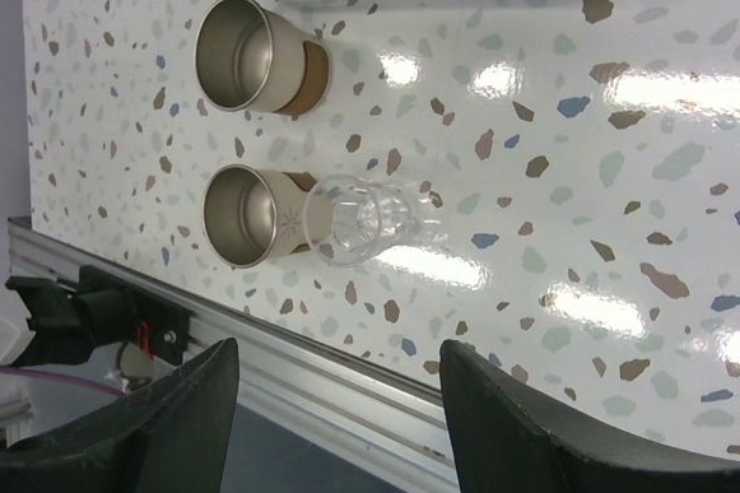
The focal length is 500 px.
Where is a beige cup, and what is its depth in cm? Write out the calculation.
Pixel: (279, 77)
Opposite edges: (195, 49), (328, 60)
Apparent span = sqrt((328 - 195)^2 + (60 - 49)^2) = 133 px
True span: about 10.1 cm
Depth = focal length * true span / apparent span = 500 * 10.1 / 133 = 38.0 cm
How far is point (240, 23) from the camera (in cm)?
37.6
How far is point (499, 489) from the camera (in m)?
0.093
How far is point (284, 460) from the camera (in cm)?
50.5
